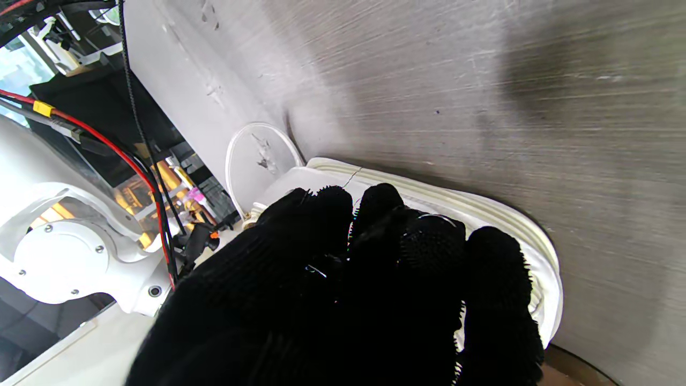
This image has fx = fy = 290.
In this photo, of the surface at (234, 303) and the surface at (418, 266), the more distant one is the surface at (418, 266).
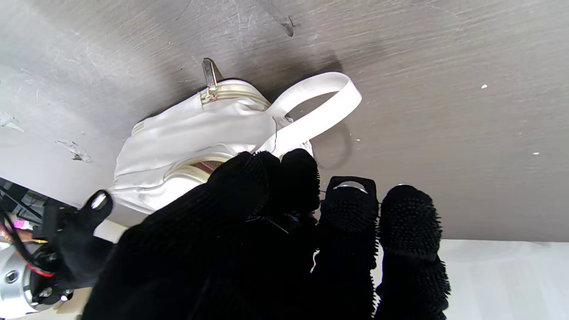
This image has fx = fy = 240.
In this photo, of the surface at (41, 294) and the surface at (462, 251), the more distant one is the surface at (462, 251).
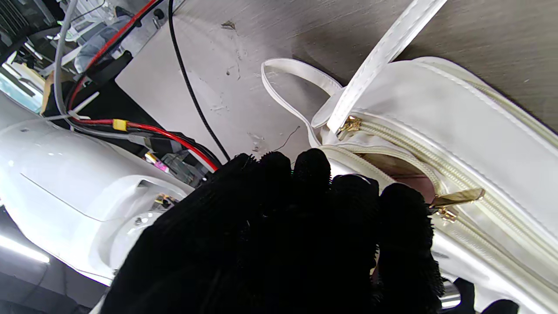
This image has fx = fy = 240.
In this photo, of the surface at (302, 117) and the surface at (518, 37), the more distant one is the surface at (302, 117).
